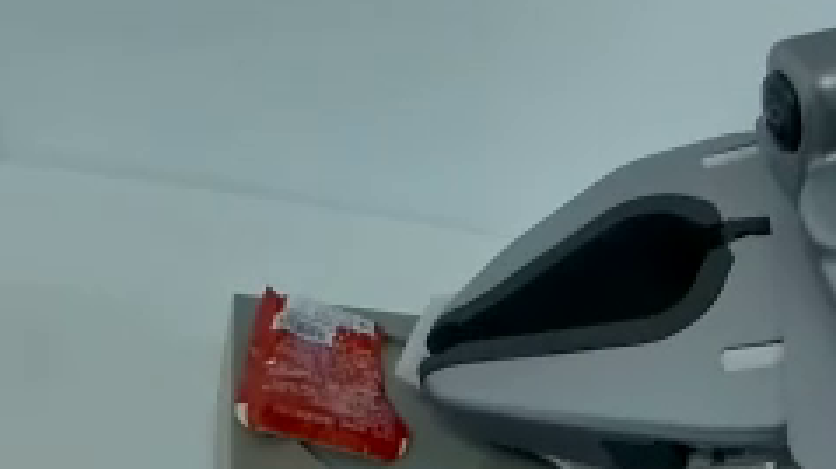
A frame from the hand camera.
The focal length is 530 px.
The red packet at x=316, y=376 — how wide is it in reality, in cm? 5.1 cm
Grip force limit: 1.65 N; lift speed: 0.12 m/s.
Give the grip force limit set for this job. The grip force limit is 1.65 N.
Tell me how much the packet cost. Can't tell from the photo.
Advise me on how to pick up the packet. Grip it gently to avoid crushing it.
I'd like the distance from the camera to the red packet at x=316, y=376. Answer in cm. 17.9 cm
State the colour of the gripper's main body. The gripper's main body is grey.
